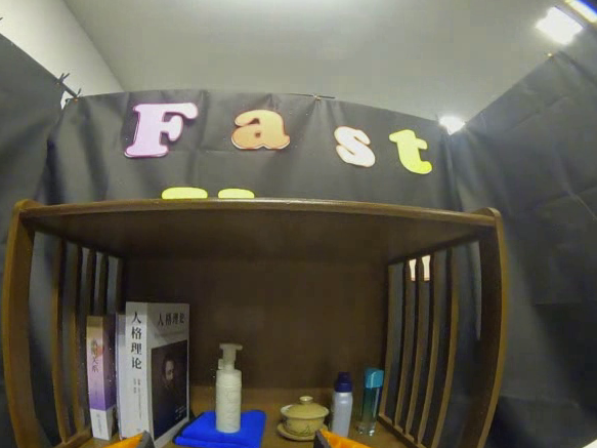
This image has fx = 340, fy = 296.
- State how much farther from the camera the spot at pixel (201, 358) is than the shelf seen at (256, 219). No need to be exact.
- 22 cm
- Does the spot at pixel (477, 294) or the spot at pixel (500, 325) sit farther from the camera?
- the spot at pixel (477, 294)
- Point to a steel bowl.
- no steel bowl visible
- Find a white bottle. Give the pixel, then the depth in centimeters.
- (341, 404), 46 cm
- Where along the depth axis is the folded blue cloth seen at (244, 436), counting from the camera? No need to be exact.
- 42 cm
